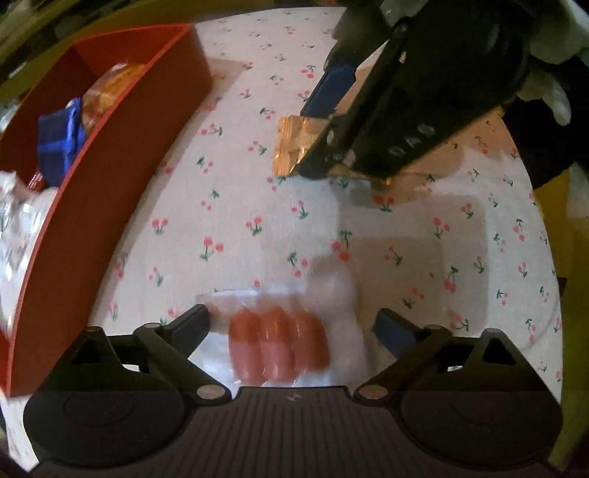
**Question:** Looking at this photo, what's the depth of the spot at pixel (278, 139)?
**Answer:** Roughly 16.4 cm from the viewpoint.

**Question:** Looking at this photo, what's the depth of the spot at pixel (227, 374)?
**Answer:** Roughly 13.8 cm from the viewpoint.

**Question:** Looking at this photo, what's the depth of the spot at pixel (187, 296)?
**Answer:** Roughly 15.1 cm from the viewpoint.

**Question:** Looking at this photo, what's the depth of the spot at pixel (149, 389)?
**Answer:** Roughly 5.5 cm from the viewpoint.

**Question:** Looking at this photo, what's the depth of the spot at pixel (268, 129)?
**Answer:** Roughly 17.8 cm from the viewpoint.

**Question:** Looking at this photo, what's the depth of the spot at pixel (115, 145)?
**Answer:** Roughly 13.4 cm from the viewpoint.

